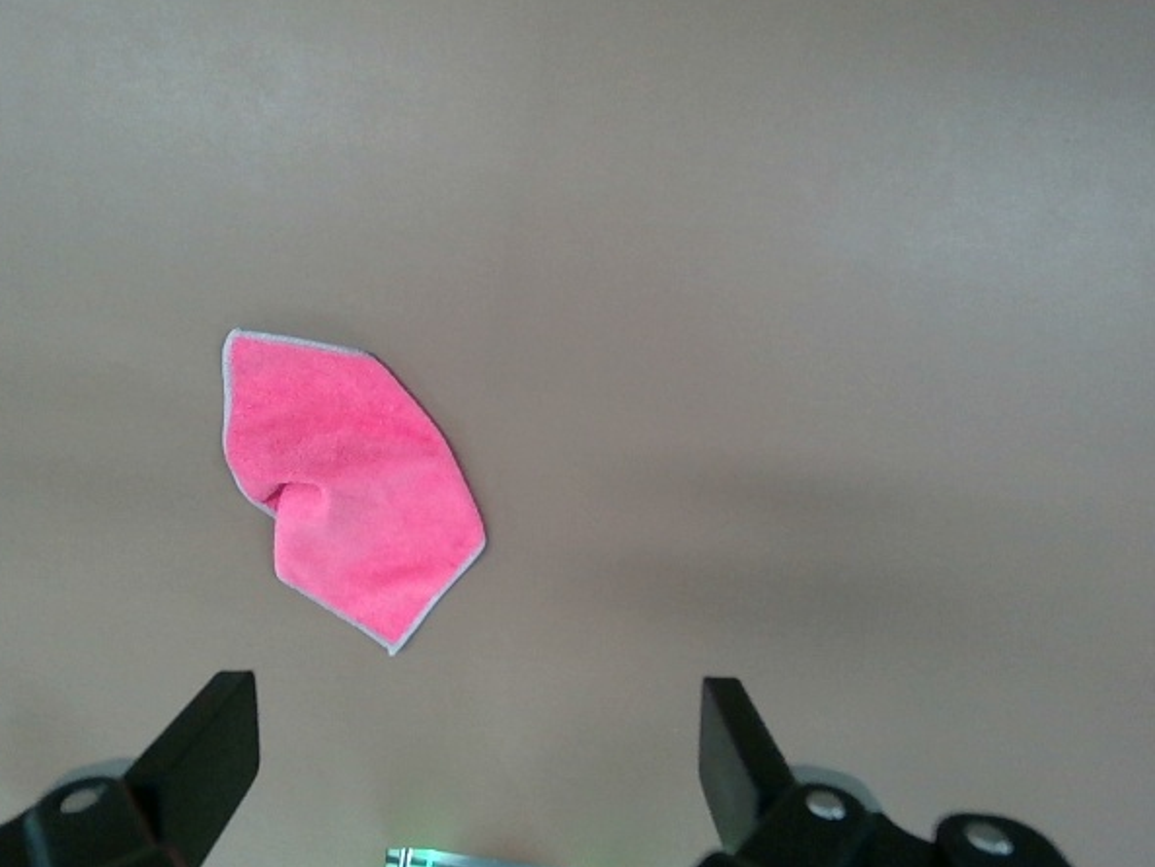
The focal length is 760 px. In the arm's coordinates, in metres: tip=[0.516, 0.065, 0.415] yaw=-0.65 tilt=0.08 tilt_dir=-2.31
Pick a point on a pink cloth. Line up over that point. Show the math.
Pink cloth: at (334, 452)
Going straight down, the gripper lands at: (520, 390)
Offset right in the image ≈ -0.142 m
Offset up in the image ≈ -0.046 m
Image right, in the arm's axes = (cos(yaw), sin(yaw)) = (cos(-0.65), sin(-0.65)) = (0.796, -0.605)
Image up, in the arm's axes = (-sin(yaw), cos(yaw)) = (0.605, 0.796)
Move = offset right × image right + offset up × image up = -0.142 × (0.796, -0.605) + (-0.046) × (0.605, 0.796) = (-0.141, 0.049) m
Goal = tip + move = (0.516, 0.065) + (-0.141, 0.049) = (0.375, 0.114) m
Distance to move = √((-0.141)² + 0.049²) = 0.149 m
Lined up to begin with (within 0.02 m)? 0.149 ≥ 0.02, so no
